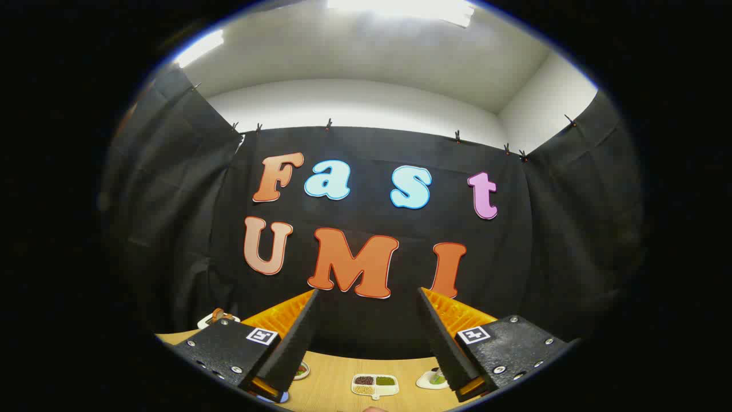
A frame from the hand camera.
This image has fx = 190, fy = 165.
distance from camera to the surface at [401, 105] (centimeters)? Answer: 150.8
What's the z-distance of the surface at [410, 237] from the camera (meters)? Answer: 0.727
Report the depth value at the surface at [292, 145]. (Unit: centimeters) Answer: 87.0
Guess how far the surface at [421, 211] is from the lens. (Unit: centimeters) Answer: 75.3
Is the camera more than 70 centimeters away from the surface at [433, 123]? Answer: yes
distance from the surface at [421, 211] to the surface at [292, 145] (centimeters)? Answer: 74.9
